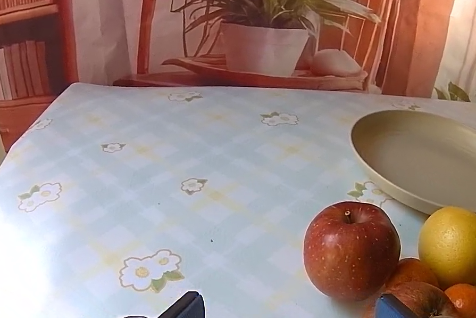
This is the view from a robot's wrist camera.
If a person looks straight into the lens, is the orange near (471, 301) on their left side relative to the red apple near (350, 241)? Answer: yes
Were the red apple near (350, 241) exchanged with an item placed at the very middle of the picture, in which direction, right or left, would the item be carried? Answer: right
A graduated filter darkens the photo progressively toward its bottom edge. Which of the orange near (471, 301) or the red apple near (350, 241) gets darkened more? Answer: the orange
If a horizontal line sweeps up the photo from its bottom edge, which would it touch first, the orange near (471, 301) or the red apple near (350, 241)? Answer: the orange
